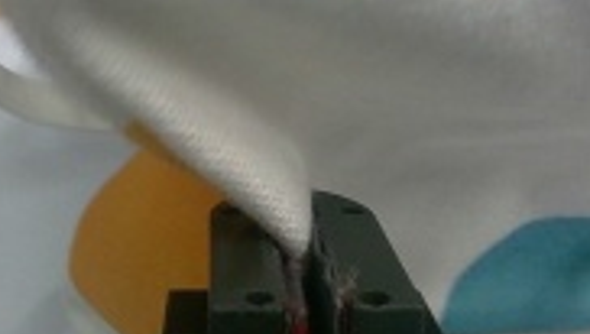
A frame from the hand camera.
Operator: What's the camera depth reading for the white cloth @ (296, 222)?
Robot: 0.099 m
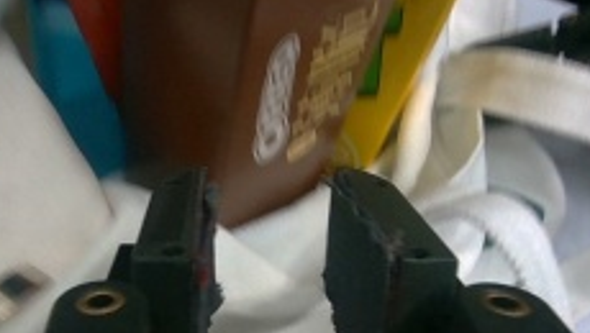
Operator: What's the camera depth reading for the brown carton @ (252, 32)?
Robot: 0.122 m
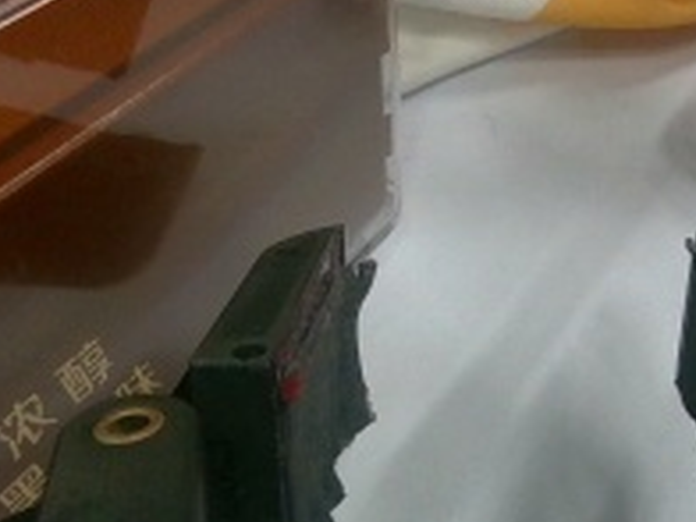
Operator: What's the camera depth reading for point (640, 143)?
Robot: 0.164 m
